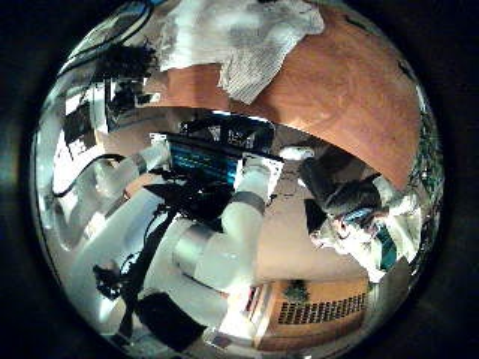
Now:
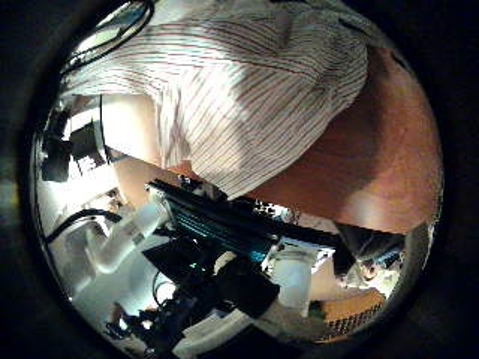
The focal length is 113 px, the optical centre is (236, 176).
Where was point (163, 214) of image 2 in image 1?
[164, 154]
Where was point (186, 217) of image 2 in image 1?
[181, 154]
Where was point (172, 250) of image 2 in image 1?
[167, 187]
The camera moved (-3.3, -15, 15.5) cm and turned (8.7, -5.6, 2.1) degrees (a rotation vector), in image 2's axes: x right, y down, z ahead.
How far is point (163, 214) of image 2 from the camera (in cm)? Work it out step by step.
Match in image 1: (164, 154)
Lens distortion: too large to triangulate
Depth by eye ~ 33.4 cm
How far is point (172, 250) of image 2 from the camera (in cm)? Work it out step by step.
Match in image 1: (167, 187)
Lens distortion: too large to triangulate
Depth by eye ~ 36.1 cm
